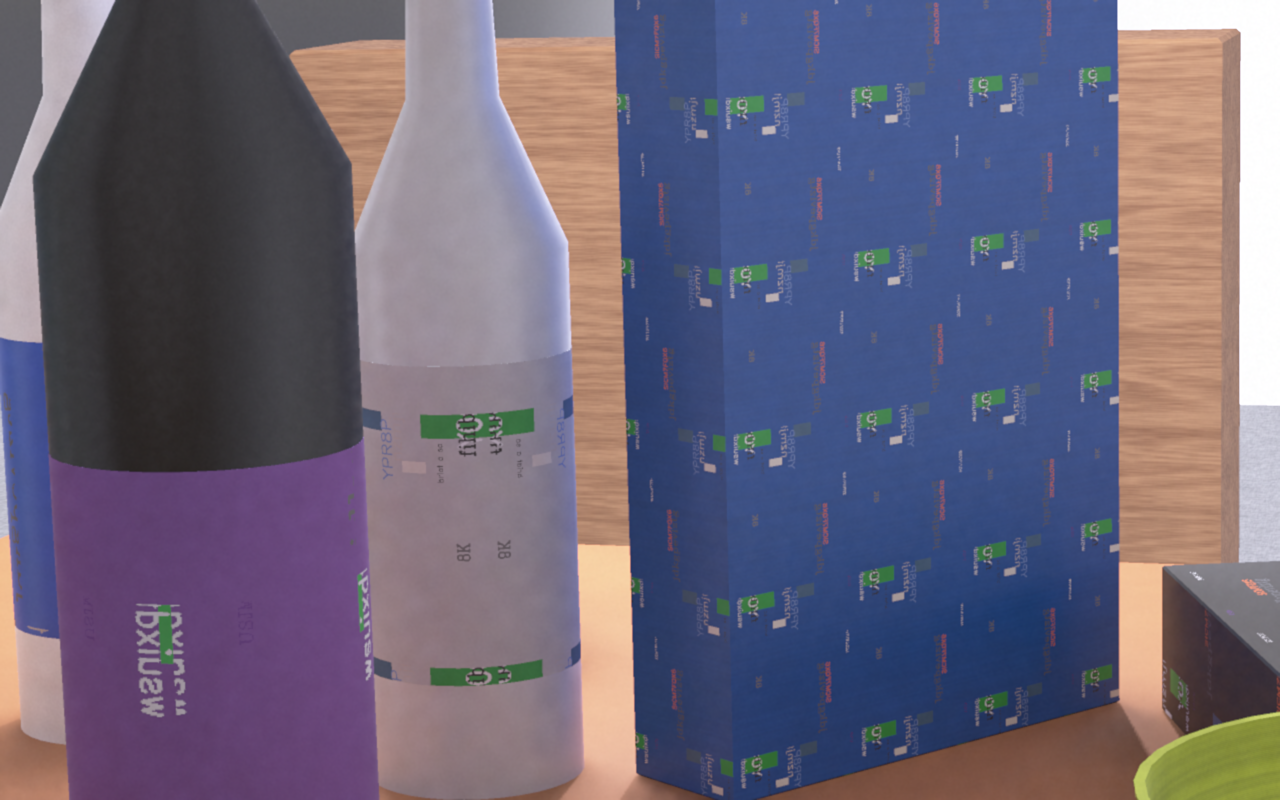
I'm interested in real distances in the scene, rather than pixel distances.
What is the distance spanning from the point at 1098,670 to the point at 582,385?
67.89 inches

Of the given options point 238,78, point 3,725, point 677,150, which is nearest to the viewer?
point 238,78

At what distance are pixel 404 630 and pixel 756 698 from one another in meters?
0.122

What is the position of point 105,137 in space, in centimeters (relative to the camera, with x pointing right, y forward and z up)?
(-14.3, 82.7, 7.0)

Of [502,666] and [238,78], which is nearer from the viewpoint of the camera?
[238,78]

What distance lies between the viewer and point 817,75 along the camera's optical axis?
3.380 feet

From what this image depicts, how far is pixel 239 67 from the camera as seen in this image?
2.735ft

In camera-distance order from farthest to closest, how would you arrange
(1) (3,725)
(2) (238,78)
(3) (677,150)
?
(1) (3,725) > (3) (677,150) > (2) (238,78)

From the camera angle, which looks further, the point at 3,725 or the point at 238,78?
the point at 3,725

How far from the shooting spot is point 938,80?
1066 millimetres

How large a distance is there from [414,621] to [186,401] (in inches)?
9.55

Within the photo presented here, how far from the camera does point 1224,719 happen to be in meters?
1.053

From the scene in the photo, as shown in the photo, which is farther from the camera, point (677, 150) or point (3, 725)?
point (3, 725)

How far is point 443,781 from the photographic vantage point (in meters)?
1.060

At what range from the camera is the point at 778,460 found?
103.8 cm

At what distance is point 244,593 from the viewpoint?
0.838 metres

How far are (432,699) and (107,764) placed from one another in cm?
21.7

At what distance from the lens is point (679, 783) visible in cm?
106.4

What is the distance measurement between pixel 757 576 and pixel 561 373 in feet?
0.319

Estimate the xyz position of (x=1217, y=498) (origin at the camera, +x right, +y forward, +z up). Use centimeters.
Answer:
(50.6, 271.2, -8.6)

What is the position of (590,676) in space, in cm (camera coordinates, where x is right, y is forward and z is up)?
(-2.0, 122.1, -10.9)

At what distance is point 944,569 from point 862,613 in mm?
41

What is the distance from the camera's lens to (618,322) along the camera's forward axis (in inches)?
111.71
